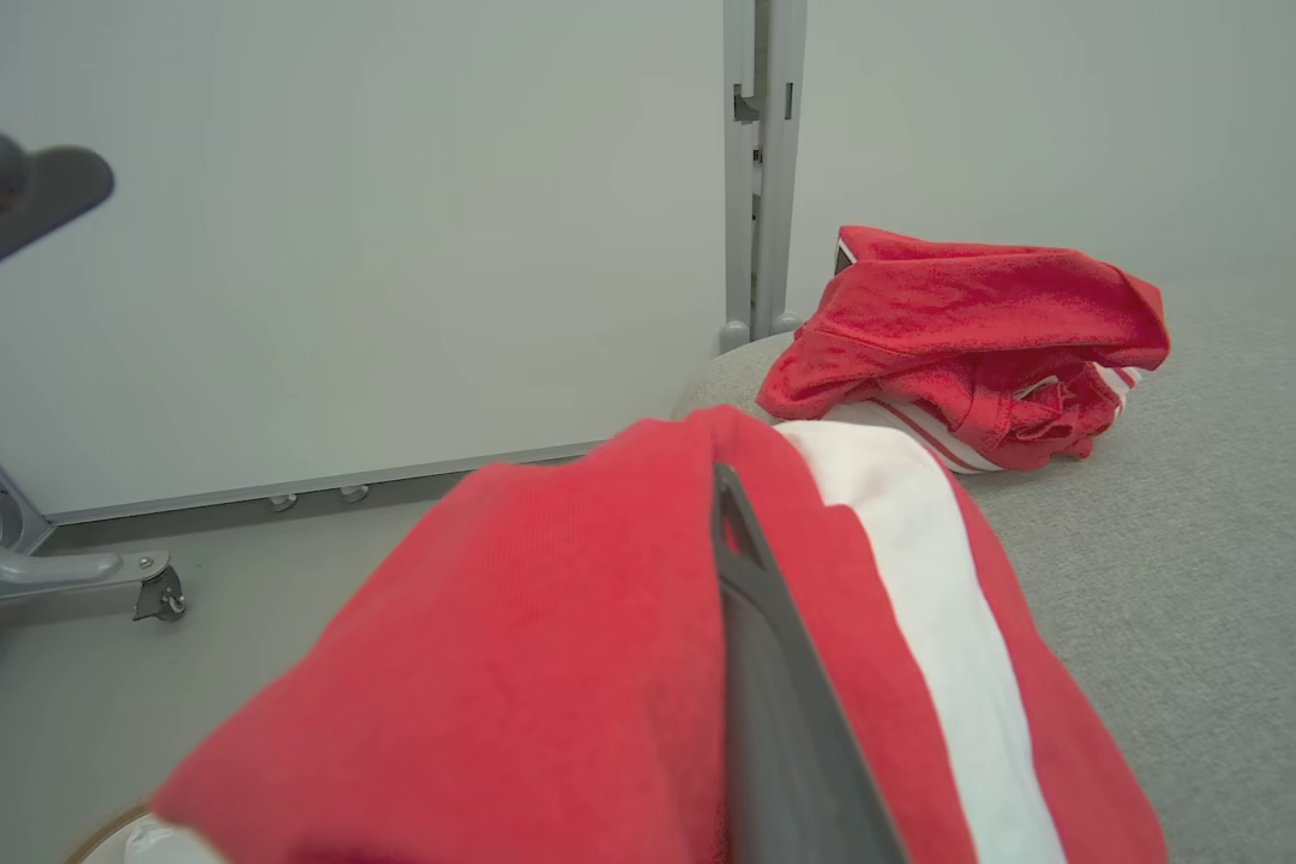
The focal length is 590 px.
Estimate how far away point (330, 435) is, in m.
0.711
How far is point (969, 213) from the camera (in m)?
0.684
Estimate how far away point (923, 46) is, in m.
0.580
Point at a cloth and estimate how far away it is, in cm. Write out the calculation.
Location: (978, 346)
Edges: (821, 301), (1126, 395)
Span in the image = √((1126 − 821)² + (395 − 301)²) = 319 px
Real span ≈ 14.4 cm
Distance from the camera = focal length × real span / span in the image = 590 × 14.4 / 319 = 26.6 cm
